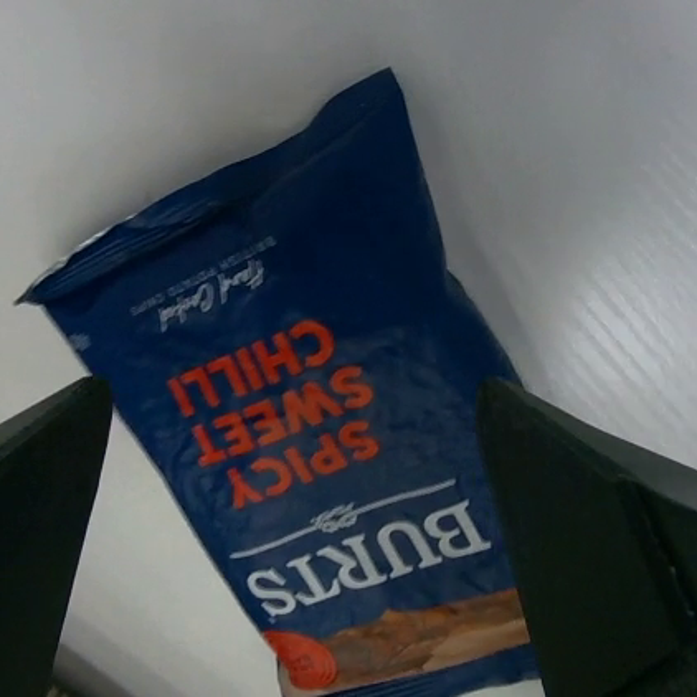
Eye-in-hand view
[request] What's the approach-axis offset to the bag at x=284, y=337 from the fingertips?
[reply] Approx. 29 millimeters
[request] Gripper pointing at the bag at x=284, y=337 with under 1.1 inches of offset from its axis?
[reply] Yes
